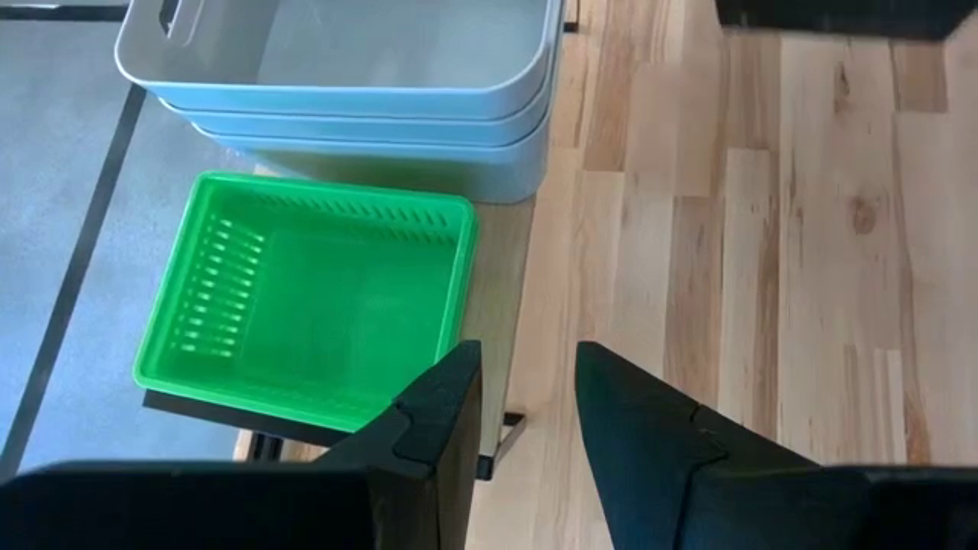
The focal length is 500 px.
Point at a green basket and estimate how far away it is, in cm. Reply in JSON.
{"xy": [306, 298], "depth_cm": 30.4}
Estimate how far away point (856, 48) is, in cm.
45.2
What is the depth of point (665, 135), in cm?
46.0
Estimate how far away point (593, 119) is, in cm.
47.6
